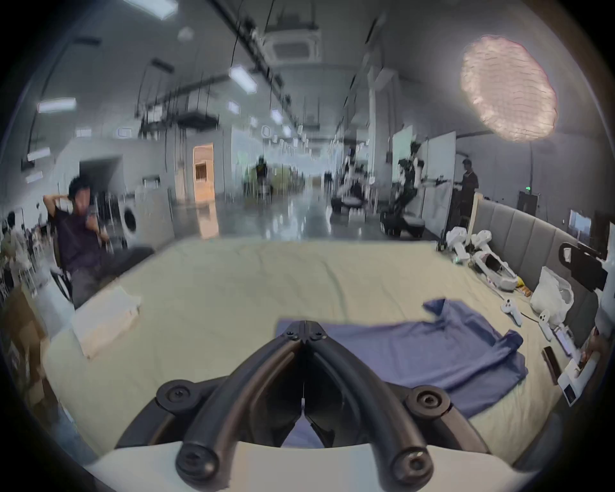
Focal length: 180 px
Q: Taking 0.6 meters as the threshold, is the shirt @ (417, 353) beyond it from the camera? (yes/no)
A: no
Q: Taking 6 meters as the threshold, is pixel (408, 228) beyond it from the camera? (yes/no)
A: no
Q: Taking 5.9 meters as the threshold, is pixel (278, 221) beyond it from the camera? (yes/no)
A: no
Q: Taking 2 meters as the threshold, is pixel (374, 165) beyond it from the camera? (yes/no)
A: yes
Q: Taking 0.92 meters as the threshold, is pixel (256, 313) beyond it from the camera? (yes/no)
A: no
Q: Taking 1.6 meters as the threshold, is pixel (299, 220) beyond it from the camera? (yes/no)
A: yes
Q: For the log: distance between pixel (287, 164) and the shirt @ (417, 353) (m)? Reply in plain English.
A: I get 7.11 meters.
